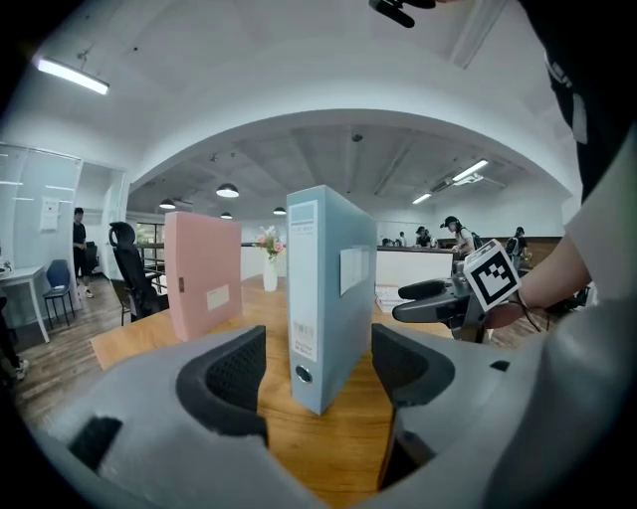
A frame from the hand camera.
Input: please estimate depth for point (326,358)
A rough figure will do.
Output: about 168mm
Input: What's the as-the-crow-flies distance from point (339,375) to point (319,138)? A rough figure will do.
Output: about 4086mm
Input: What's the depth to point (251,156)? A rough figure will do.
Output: about 3438mm
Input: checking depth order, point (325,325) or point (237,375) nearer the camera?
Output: point (237,375)
